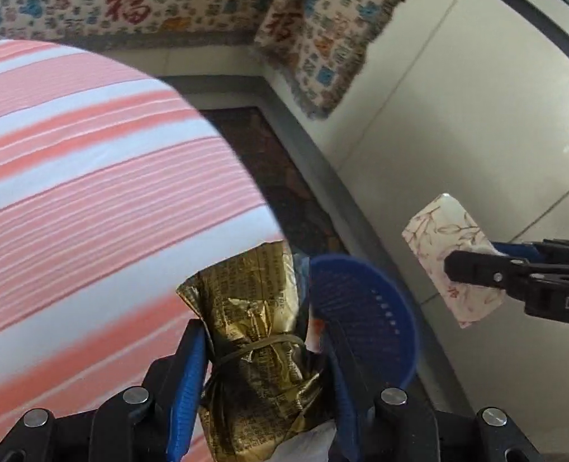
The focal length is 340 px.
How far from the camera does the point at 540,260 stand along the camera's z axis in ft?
0.492

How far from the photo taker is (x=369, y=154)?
83.3cm

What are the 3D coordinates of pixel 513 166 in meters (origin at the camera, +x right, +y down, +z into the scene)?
(0.433, -0.123, 0.539)

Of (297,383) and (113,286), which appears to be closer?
(297,383)

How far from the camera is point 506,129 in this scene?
0.535 meters

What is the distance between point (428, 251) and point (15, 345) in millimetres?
240

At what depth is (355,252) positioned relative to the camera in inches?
37.13

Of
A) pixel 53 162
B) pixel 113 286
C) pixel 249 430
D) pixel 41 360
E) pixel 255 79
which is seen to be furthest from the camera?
pixel 255 79

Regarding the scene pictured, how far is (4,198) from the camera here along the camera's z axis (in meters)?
0.194

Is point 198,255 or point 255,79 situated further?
point 255,79

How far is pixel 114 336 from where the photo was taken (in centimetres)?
18.4

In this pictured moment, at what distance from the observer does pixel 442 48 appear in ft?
1.952

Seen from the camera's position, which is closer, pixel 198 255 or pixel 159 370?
pixel 159 370

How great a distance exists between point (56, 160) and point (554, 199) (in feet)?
2.362

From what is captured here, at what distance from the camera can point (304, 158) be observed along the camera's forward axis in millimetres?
1054

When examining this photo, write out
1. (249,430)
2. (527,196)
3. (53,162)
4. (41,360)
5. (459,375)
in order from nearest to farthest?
1. (249,430)
2. (41,360)
3. (53,162)
4. (527,196)
5. (459,375)

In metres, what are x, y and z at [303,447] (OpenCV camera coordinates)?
(0.007, 0.067, 0.092)

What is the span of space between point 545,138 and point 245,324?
0.640m

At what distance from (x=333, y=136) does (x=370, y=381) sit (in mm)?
899

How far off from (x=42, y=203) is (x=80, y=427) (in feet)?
0.667

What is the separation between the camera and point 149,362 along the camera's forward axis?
185mm

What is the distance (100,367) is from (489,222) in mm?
681

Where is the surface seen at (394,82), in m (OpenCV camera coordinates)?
(0.259, -0.343, 0.720)
